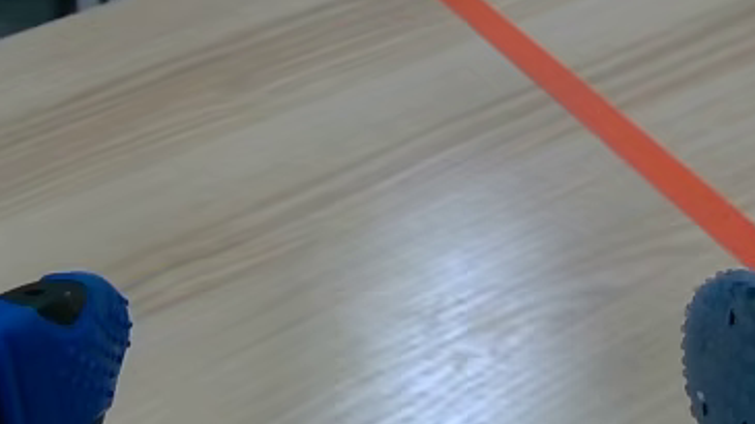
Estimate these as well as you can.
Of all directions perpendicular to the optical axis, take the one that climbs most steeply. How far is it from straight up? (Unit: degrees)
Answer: 48
